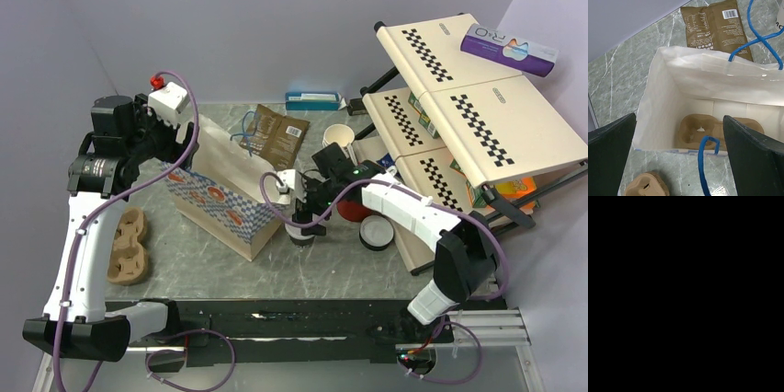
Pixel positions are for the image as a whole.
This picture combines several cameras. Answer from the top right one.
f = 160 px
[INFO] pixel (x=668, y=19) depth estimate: 59.5 cm
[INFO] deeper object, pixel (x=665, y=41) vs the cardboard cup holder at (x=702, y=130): pixel (x=665, y=41)
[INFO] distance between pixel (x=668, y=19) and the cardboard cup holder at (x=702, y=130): 42.4 cm
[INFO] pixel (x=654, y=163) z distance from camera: 47.8 cm
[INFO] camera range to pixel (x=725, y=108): 47.7 cm
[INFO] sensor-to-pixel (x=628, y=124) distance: 13.0 cm
